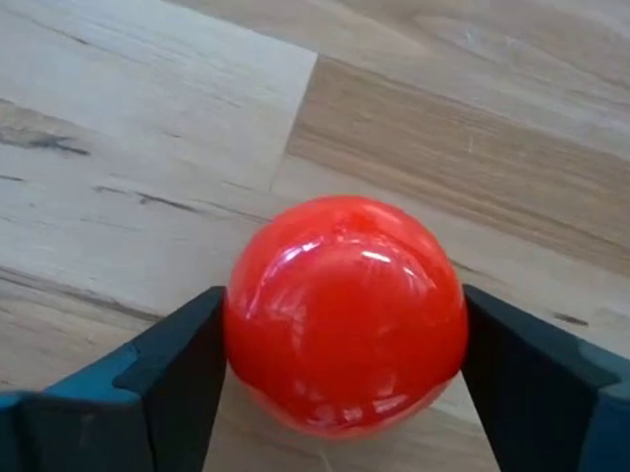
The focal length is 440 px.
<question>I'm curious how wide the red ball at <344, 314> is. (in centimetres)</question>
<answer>Close to 4.9 centimetres.</answer>
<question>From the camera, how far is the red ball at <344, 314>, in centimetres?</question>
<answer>8.2 centimetres, roughly.</answer>
